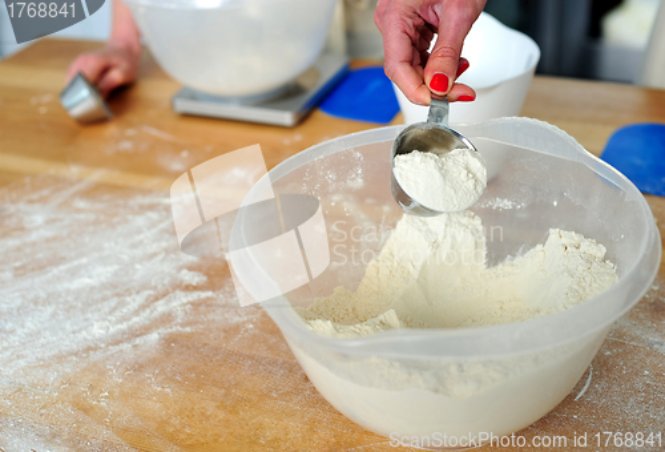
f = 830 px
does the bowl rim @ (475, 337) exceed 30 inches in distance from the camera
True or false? false
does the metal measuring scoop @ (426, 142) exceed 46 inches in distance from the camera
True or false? false
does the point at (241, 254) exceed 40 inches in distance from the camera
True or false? false
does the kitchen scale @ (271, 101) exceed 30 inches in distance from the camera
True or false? true
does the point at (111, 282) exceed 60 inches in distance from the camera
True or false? false
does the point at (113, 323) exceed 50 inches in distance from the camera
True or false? false
